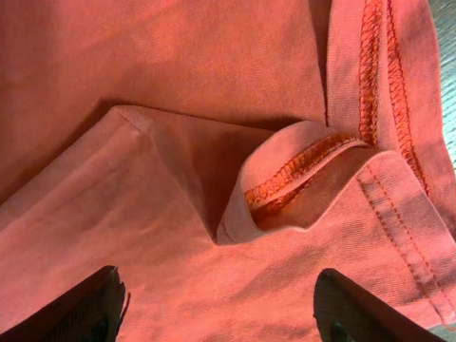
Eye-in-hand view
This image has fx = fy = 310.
The depth of the curled-up hem seen at (296, 181) is 11.8 centimeters.
Along the camera's viewing axis, the spot at (112, 15) is 12.1 centimeters out.
The segment joining the curled-up hem seen at (296, 181) and the spot at (111, 142) has a length of 8.0 centimeters.
From the camera's viewpoint, the farther of the spot at (166, 314) and the spot at (111, 142) is the spot at (166, 314).
